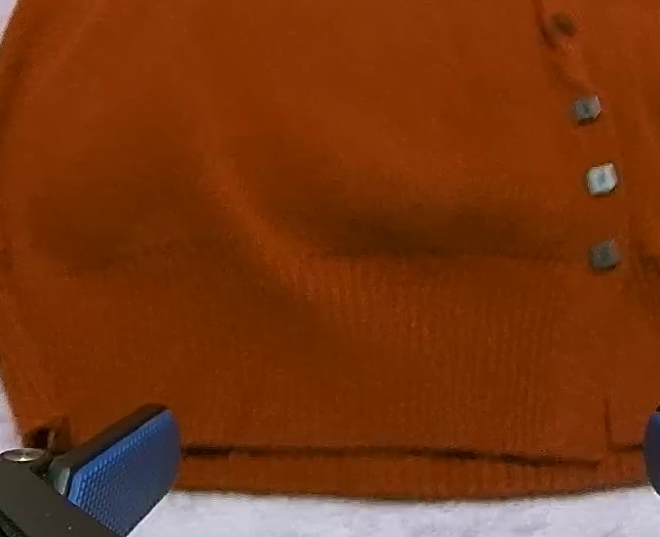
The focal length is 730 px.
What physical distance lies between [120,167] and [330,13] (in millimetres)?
102

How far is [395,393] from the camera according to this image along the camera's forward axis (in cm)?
22.4

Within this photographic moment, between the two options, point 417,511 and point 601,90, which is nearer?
point 417,511

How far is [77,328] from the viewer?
0.757 feet

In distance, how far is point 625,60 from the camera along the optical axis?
0.883ft

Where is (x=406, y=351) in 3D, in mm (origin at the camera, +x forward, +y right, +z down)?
(229, 24, 26)

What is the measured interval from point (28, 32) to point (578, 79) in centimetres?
22.2

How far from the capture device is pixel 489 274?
0.237 m

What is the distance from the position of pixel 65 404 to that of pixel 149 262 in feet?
0.178

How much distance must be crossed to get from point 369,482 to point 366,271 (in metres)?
0.067

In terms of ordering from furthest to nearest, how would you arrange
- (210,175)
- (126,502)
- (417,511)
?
(210,175) → (417,511) → (126,502)

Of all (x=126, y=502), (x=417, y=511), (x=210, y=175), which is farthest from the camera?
(x=210, y=175)

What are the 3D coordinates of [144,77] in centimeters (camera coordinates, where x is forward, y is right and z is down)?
(26.0, -7.0, -6.9)

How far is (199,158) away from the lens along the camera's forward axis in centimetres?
24.7

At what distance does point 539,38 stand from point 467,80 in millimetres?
40

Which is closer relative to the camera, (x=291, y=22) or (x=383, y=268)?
(x=383, y=268)

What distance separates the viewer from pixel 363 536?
215 mm

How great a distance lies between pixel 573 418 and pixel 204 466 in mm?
118

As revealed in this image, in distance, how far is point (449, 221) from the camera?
239 millimetres

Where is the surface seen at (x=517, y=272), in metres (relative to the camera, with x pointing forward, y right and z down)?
(0.237, 0.062, 0.002)

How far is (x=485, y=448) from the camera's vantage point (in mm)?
219

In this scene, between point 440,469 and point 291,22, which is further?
point 291,22

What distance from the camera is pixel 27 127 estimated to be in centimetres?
25.5
